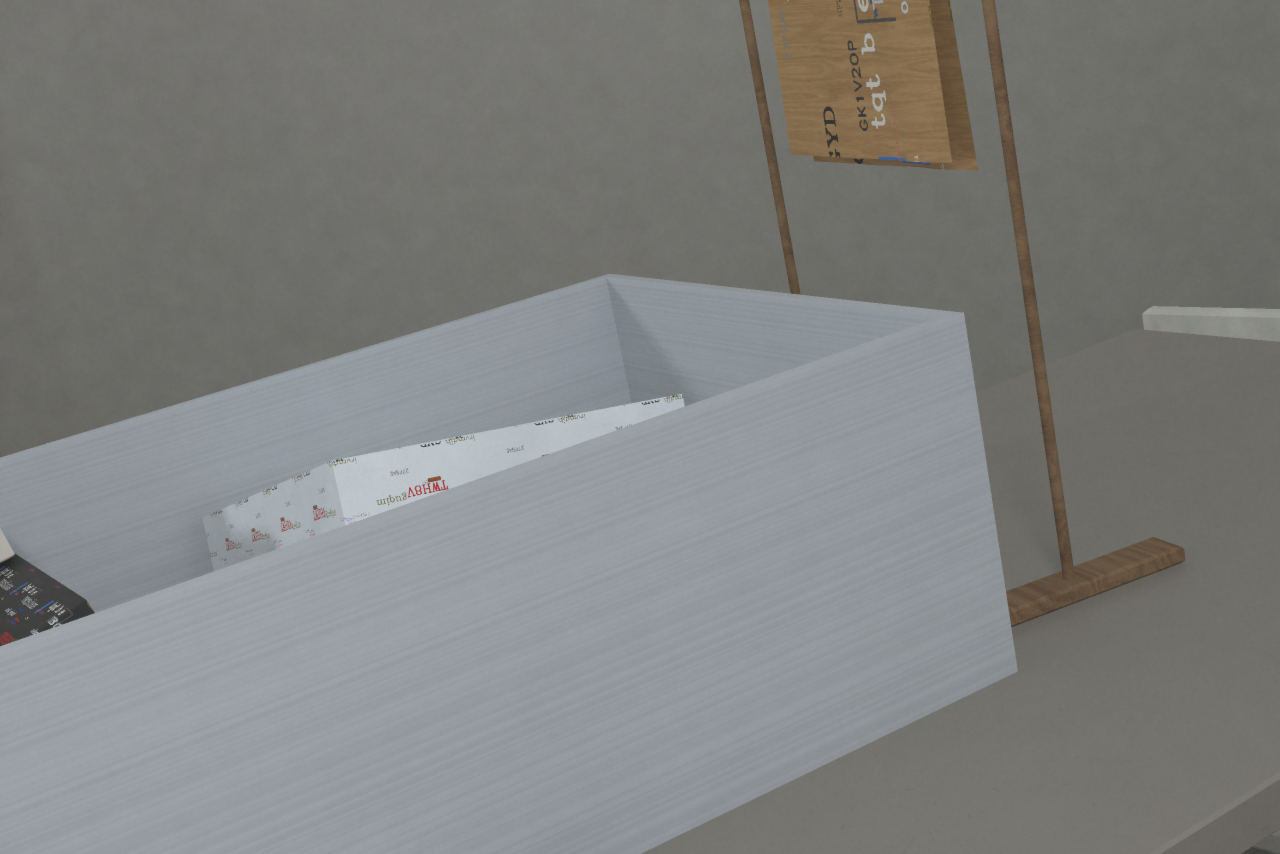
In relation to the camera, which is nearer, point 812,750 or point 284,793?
point 284,793

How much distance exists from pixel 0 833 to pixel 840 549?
450mm

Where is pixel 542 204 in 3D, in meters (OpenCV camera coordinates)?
(-0.234, -0.534, 4.248)

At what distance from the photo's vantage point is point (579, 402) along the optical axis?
1.322 metres

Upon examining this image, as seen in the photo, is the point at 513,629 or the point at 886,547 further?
the point at 886,547

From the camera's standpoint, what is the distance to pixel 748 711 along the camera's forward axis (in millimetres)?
949

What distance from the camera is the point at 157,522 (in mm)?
1170

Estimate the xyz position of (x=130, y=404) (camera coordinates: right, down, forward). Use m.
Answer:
(-1.278, -0.056, 4.439)

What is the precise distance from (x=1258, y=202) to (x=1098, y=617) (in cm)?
334.0

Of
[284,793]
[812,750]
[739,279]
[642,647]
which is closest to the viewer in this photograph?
[284,793]

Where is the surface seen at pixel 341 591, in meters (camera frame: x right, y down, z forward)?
(-0.138, 0.076, 0.819)

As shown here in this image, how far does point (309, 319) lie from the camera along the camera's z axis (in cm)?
435.5

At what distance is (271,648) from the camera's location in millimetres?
805

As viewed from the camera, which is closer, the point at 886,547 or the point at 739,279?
the point at 886,547

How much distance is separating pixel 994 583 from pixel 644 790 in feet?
0.821

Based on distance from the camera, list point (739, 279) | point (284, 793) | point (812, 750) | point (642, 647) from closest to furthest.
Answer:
1. point (284, 793)
2. point (642, 647)
3. point (812, 750)
4. point (739, 279)

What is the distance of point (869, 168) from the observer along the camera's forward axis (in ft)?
13.729

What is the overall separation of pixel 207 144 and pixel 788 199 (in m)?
1.399

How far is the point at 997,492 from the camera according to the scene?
1355 mm

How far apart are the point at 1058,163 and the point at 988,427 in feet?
9.176

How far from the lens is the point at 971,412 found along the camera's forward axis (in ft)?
3.288

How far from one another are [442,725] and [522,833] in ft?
0.250

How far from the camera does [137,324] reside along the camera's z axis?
4381 mm
